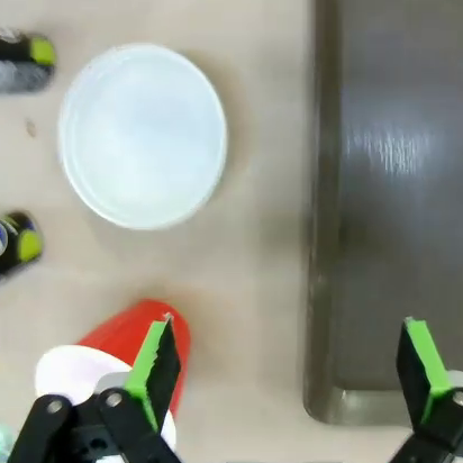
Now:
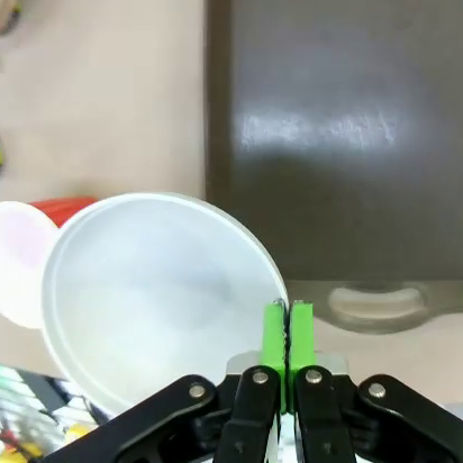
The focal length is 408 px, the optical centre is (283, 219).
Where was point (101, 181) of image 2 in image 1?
[171, 282]
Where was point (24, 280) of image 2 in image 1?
hidden
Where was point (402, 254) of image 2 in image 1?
out of view
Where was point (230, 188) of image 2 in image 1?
[328, 300]
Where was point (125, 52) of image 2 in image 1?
[201, 134]
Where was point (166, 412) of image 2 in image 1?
on the gripper
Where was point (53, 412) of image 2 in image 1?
out of view
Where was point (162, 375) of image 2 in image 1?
out of view
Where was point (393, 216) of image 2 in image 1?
out of view
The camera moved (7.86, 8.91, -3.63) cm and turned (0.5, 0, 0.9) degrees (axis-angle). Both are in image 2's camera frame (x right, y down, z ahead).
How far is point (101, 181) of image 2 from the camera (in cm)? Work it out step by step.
In image 1: (171, 282)
Lens distortion: too large to triangulate
Estimated depth ≈ 34.8 cm
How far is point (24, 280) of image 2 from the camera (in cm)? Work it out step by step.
In image 1: hidden, so can't triangulate
Estimated depth ≈ 26.6 cm
